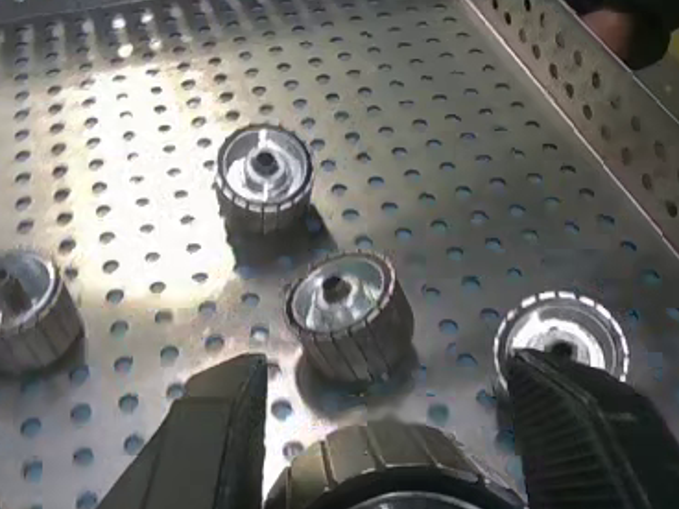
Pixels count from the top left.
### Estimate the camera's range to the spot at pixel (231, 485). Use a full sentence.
Along the camera's viewing axis, the spot at pixel (231, 485) is 7.0 cm out.

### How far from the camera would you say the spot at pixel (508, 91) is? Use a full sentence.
The spot at pixel (508, 91) appears at a camera distance of 32.7 cm.

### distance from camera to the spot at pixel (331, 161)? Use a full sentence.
The camera is separated from the spot at pixel (331, 161) by 29.9 cm.

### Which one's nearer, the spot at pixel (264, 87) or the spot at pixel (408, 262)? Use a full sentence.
For the spot at pixel (264, 87) versus the spot at pixel (408, 262), closer to the camera is the spot at pixel (408, 262).

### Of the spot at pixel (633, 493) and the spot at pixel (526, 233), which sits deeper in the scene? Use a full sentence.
Of the spot at pixel (633, 493) and the spot at pixel (526, 233), the one with the larger depth is the spot at pixel (526, 233).

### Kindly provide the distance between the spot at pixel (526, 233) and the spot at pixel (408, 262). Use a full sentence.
The Euclidean distance from the spot at pixel (526, 233) to the spot at pixel (408, 262) measures 4.7 cm.

